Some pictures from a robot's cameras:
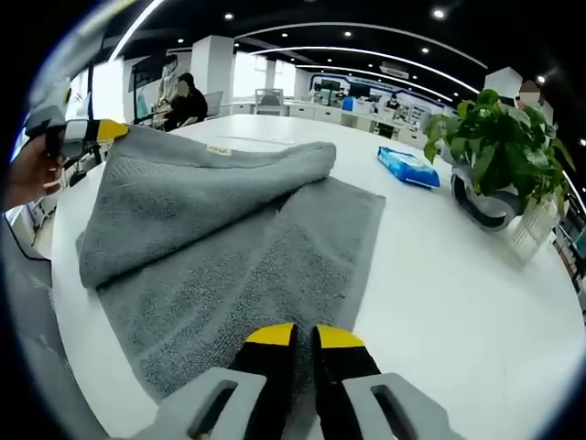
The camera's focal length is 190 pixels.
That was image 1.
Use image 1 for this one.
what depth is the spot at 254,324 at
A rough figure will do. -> approximately 0.10m
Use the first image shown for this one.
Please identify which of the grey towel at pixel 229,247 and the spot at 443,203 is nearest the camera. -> the grey towel at pixel 229,247
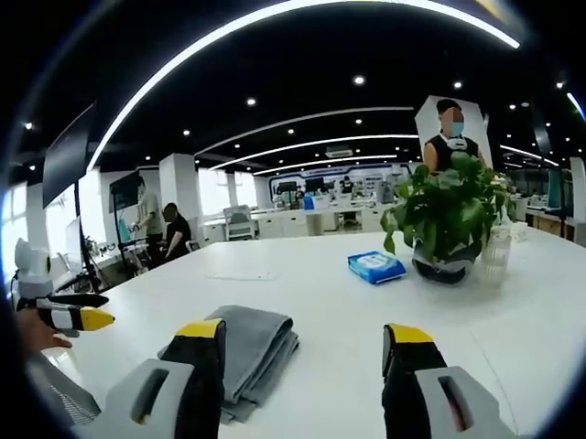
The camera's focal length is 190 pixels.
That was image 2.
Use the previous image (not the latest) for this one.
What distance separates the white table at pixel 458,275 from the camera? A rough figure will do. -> approximately 0.16m
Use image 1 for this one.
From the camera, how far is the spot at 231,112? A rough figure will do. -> approximately 2.73m
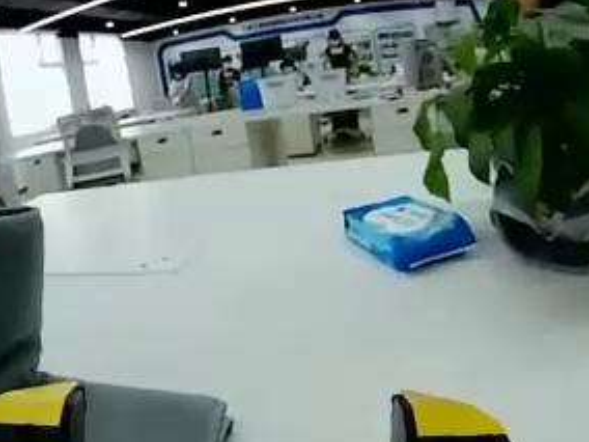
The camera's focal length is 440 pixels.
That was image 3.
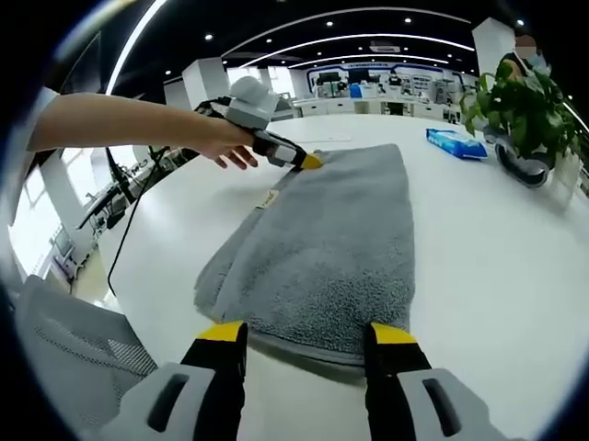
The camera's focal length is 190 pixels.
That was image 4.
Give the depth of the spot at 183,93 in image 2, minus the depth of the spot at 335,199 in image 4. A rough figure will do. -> 1.71m
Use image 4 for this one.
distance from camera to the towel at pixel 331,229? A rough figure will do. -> approximately 0.18m
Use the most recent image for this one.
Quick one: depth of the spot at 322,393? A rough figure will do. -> approximately 0.09m
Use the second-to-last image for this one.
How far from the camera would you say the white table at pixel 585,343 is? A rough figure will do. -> approximately 0.29m
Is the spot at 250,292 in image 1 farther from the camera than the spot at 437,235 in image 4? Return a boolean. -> false
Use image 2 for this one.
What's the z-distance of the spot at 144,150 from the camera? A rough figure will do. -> approximately 2.90m
